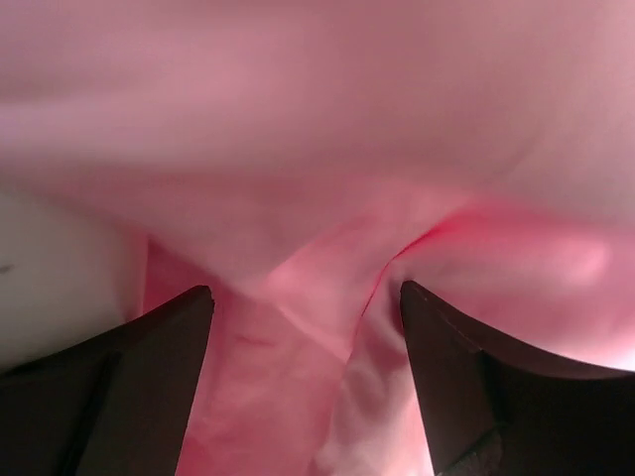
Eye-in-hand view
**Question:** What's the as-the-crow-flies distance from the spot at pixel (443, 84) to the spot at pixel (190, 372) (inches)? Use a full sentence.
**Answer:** The segment joining the spot at pixel (443, 84) and the spot at pixel (190, 372) has a length of 4.8in.

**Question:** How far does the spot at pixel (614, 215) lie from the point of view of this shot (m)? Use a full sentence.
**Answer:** From the viewpoint of this photo, the spot at pixel (614, 215) is 0.149m away.

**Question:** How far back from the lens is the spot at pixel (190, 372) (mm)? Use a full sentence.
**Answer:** The range from the camera to the spot at pixel (190, 372) is 125mm.

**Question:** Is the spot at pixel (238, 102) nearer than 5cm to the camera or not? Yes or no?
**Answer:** no

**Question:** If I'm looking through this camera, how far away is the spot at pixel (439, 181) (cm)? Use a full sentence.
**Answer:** Measured from the camera, the spot at pixel (439, 181) is 13.7cm away.

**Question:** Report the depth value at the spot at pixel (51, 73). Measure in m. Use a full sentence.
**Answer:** In camera coordinates, the spot at pixel (51, 73) has a depth of 0.096m.

